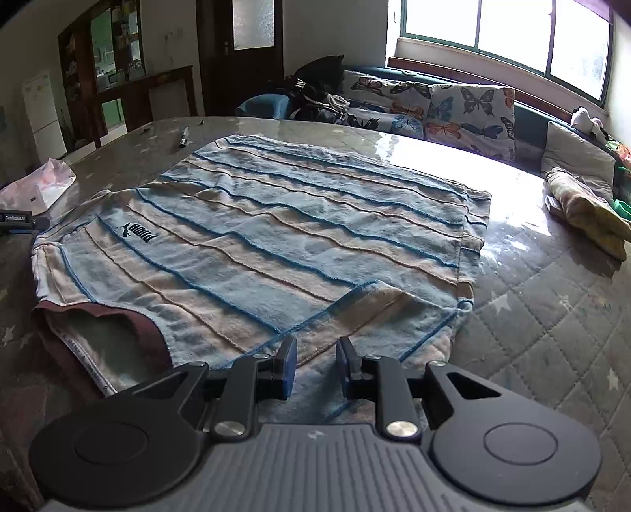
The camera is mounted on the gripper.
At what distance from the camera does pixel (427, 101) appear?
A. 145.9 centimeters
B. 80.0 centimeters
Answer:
A
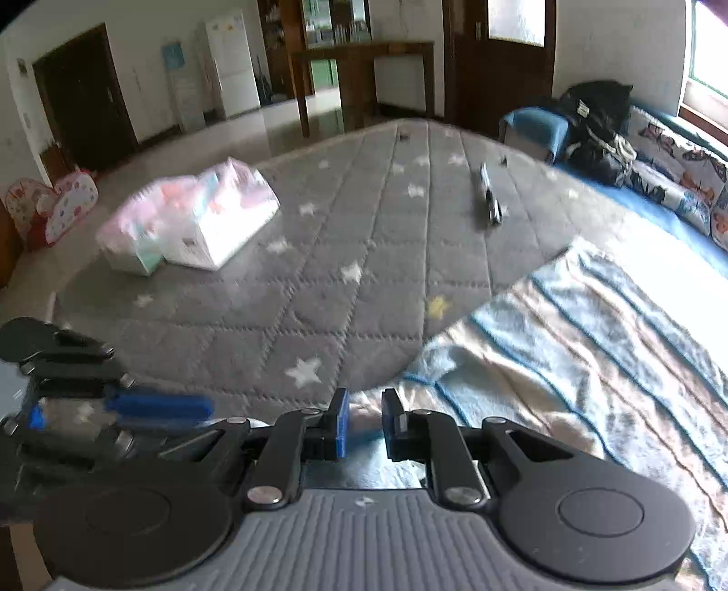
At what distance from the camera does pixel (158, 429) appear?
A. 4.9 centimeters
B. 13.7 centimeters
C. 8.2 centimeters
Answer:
B
